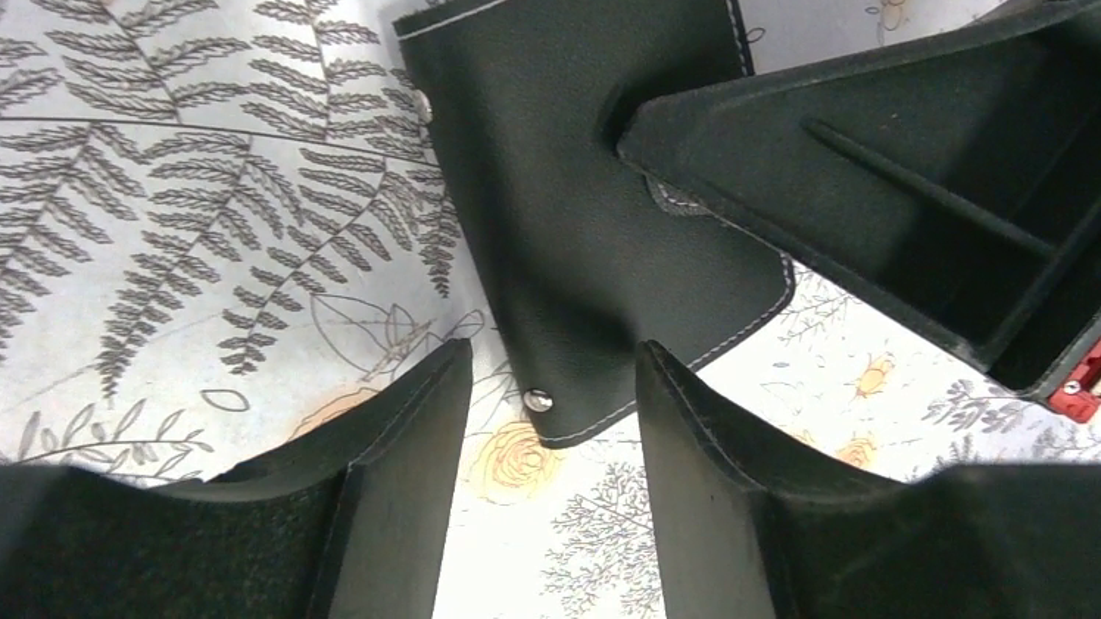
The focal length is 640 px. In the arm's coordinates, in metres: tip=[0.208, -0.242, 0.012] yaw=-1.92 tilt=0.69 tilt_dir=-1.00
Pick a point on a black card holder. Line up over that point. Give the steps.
Black card holder: pixel (599, 31)
Where the gripper would land: (553, 352)
Error right in the image ≈ 0.009 m
Error up in the image ≈ 0.070 m
Image right, in the arm's axes = (cos(yaw), sin(yaw)) = (cos(-1.92), sin(-1.92)) = (-0.342, -0.940)
Image up, in the arm's axes = (-sin(yaw), cos(yaw)) = (0.940, -0.342)
Move = error right × image right + error up × image up = 0.009 × (-0.342, -0.940) + 0.070 × (0.940, -0.342) = (0.063, -0.032) m
New position = tip + move = (0.208, -0.242) + (0.063, -0.032) = (0.271, -0.274) m
Distance to move = √(0.063² + (-0.032)²) = 0.071 m
Lined up before the move (within 0.02 m)? 0.071 ≥ 0.02, so no
